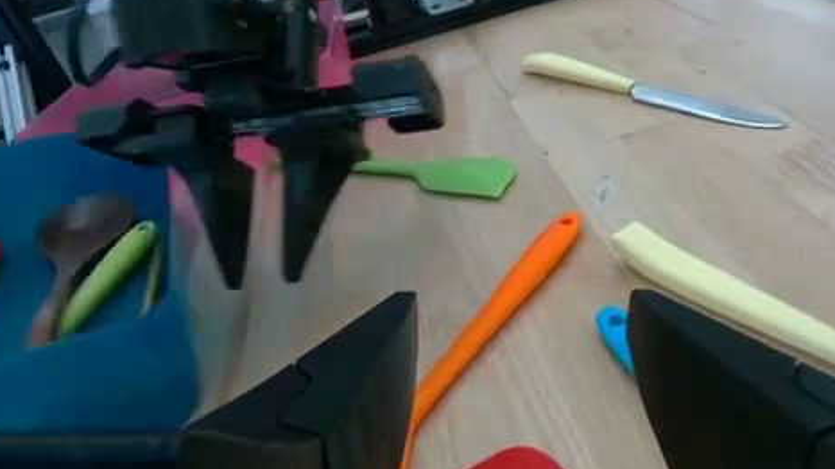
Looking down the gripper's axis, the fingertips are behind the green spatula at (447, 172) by 264 mm.
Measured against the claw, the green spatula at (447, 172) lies left.
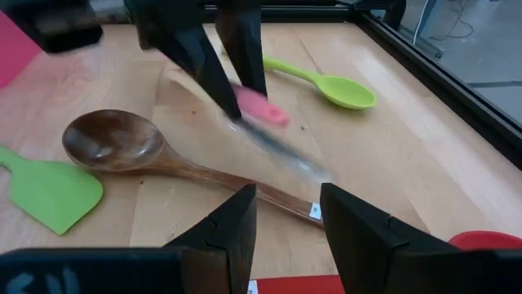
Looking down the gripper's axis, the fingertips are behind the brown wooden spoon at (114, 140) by 88 mm.
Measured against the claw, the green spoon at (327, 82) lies right.
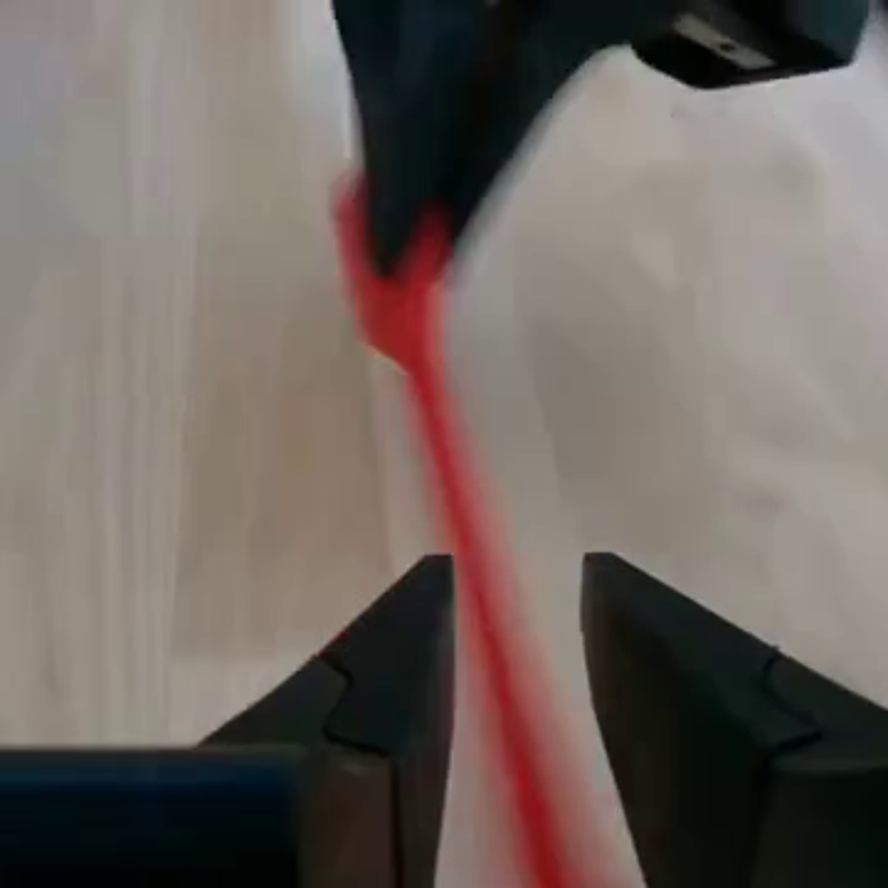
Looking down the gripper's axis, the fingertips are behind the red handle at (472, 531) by 73 mm.
